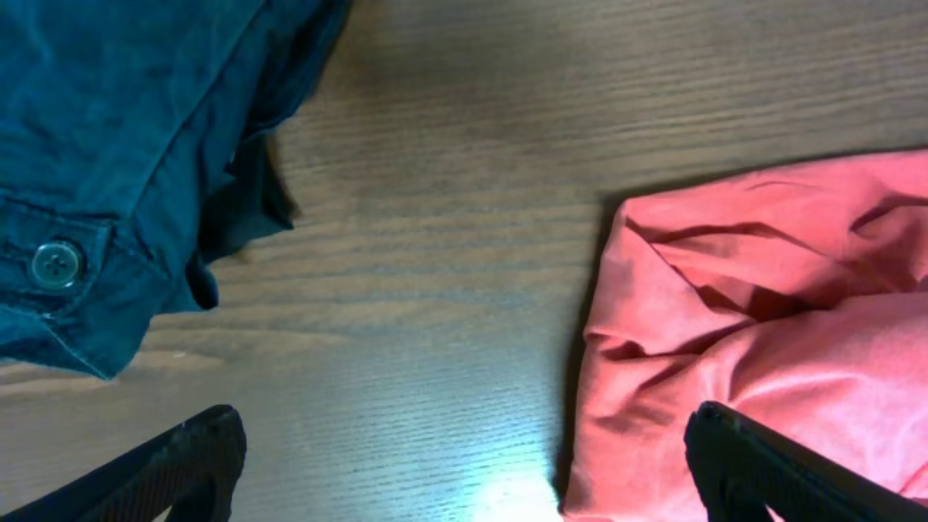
With respect to the fingers, the red cloth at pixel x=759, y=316 is located on the right.
With respect to the fingers, the dark navy denim garment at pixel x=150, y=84 is located on the left.
According to the wrist camera, the dark navy denim garment sits relative to the claw's center line at 0.06 meters up.
Ignoring sideways offset, the red cloth is ahead of the fingertips along the gripper's axis by 0.17 meters.
Only counting the approach direction, the dark navy denim garment is forward of the fingertip plane by 0.11 meters.
